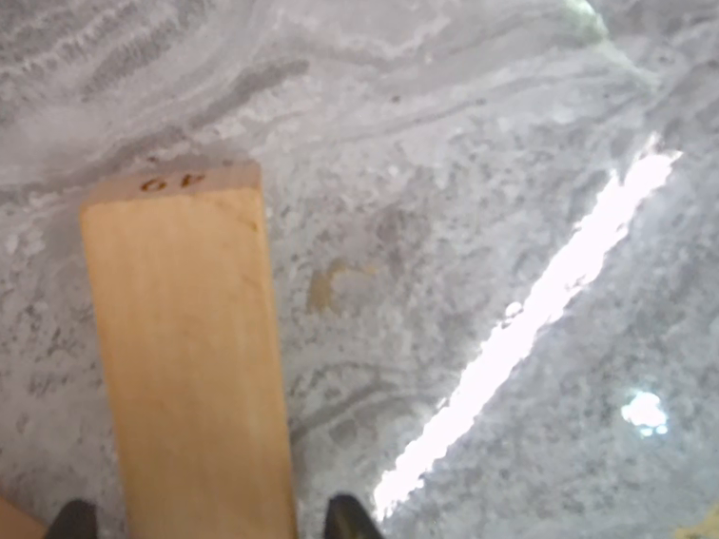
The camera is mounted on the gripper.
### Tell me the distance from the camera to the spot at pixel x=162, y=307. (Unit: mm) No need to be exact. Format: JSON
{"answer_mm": 84}

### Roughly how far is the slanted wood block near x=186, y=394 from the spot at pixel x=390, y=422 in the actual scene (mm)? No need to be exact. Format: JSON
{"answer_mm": 36}

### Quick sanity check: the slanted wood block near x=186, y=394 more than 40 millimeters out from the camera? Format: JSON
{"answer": true}

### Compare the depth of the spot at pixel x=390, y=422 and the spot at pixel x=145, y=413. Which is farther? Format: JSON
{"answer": "spot at pixel x=390, y=422"}

